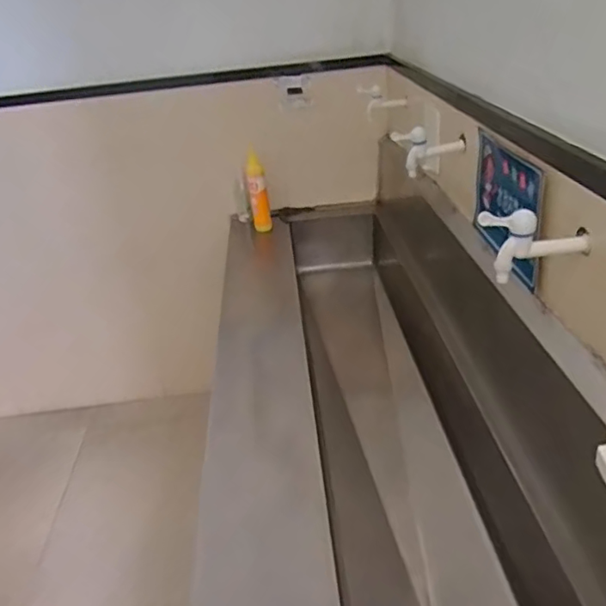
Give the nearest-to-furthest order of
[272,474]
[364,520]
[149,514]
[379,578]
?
[272,474] → [379,578] → [364,520] → [149,514]

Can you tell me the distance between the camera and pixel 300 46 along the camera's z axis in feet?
5.89

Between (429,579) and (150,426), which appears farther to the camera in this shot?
(150,426)

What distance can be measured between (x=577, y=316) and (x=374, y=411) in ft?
2.38

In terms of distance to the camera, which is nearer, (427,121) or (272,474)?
(272,474)

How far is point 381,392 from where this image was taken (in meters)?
1.51

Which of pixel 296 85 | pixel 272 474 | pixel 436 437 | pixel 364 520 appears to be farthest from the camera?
pixel 296 85

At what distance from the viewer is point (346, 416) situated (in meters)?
1.48

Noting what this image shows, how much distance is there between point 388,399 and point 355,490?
1.010 ft

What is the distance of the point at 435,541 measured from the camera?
108.6 cm

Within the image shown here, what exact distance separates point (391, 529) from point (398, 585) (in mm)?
138

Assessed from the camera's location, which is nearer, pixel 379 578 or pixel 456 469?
pixel 379 578

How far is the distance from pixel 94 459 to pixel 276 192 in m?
1.18

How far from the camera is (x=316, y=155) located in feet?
6.17

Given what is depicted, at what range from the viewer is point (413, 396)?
4.692 ft

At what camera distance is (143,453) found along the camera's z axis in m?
2.14

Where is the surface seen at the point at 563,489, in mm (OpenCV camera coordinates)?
(409, 293, 891)

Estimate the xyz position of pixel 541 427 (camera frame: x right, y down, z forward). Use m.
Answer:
(0.404, 0.212, 0.964)

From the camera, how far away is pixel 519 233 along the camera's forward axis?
72.0cm

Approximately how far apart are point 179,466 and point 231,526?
4.298 feet

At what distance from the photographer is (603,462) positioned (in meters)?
0.55

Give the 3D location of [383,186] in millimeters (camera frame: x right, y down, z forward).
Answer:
(268, -385, 1883)

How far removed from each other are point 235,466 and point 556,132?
0.71m
